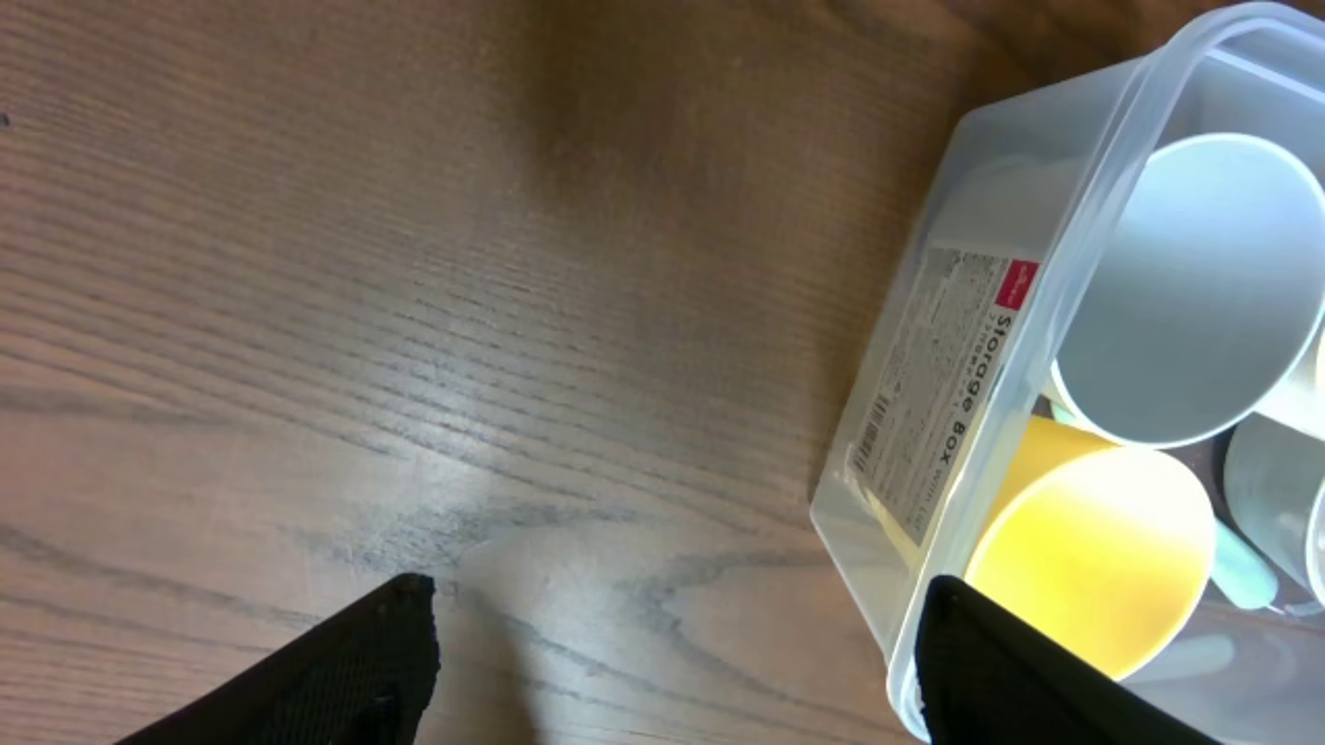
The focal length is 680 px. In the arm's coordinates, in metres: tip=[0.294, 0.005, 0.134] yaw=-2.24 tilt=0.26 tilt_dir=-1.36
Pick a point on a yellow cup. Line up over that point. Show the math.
Yellow cup: pixel (1092, 559)
Spot straight below the gripper: (595, 364)
Error right in the picture ≈ 0.145 m
Error up in the picture ≈ -0.048 m
Picture right, in the arm's axes = (cos(yaw), sin(yaw)) = (cos(-2.24), sin(-2.24)) = (-0.620, -0.784)
Picture up, in the arm's axes = (-sin(yaw), cos(yaw)) = (0.784, -0.620)
Move = error right × picture right + error up × picture up = 0.145 × (-0.620, -0.784) + (-0.048) × (0.784, -0.620) = (-0.128, -0.084) m
Goal = tip + move = (0.294, 0.005) + (-0.128, -0.084) = (0.166, -0.079) m
Length of the move = √((-0.128)² + (-0.084)²) = 0.153 m
Already lined up (within 0.02 m)? 0.153 ≥ 0.02, so no
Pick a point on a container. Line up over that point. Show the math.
Container: pixel (996, 267)
Spot straight below the gripper: (595, 364)
Error right in the picture ≈ 0.101 m
Error up in the picture ≈ 0.040 m
Picture right, in the arm's axes = (cos(yaw), sin(yaw)) = (cos(-2.24), sin(-2.24)) = (-0.620, -0.784)
Picture up, in the arm's axes = (-sin(yaw), cos(yaw)) = (0.784, -0.620)
Move = error right × picture right + error up × picture up = 0.101 × (-0.620, -0.784) + 0.040 × (0.784, -0.620) = (-0.031, -0.104) m
Goal = tip + move = (0.294, 0.005) + (-0.031, -0.104) = (0.263, -0.099) m
Length of the move = √((-0.031)² + (-0.104)²) = 0.109 m
Already lined up (within 0.02 m)? 0.109 ≥ 0.02, so no
